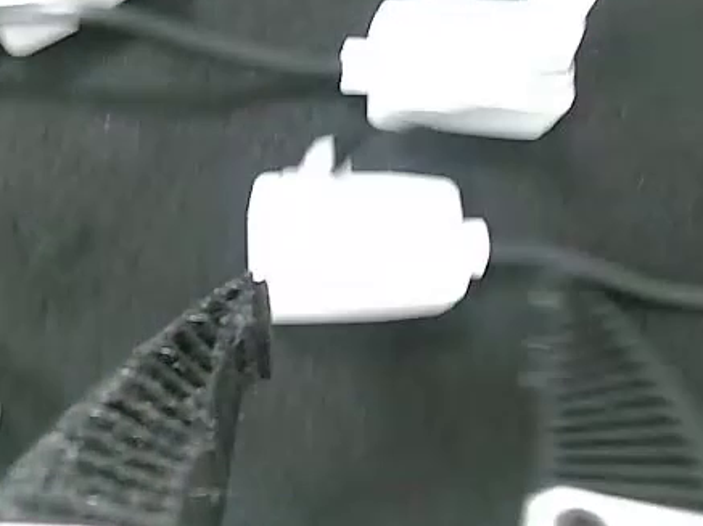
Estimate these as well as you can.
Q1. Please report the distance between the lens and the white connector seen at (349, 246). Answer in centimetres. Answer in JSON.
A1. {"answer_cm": 16.1}

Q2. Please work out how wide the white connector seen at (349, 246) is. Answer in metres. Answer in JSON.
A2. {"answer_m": 0.034}

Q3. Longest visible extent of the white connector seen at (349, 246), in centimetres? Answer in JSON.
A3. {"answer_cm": 5.8}

